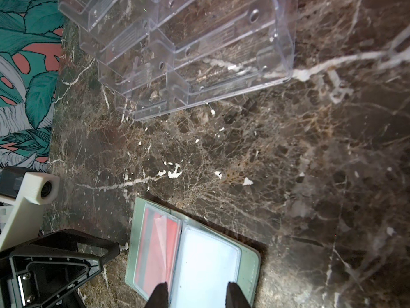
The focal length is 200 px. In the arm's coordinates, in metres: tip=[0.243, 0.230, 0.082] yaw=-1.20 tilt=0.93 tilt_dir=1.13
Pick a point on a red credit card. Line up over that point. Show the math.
Red credit card: at (156, 249)
Going straight down, the gripper lands at: (251, 267)
Offset right in the image ~ -0.104 m
Offset up in the image ~ 0.002 m
Image right, in the arm's axes = (cos(yaw), sin(yaw)) = (cos(-1.20), sin(-1.20)) = (0.362, -0.932)
Image up, in the arm's axes = (-sin(yaw), cos(yaw)) = (0.932, 0.362)
Move = offset right * image right + offset up * image up = -0.104 * (0.362, -0.932) + 0.002 * (0.932, 0.362) = (-0.036, 0.098) m
Target = tip + move = (0.243, 0.230) + (-0.036, 0.098) = (0.207, 0.328) m
Distance to move = sqrt((-0.036)**2 + 0.098**2) = 0.104 m
Lined up before moving (within 0.02 m)? 0.104 >= 0.02, so no
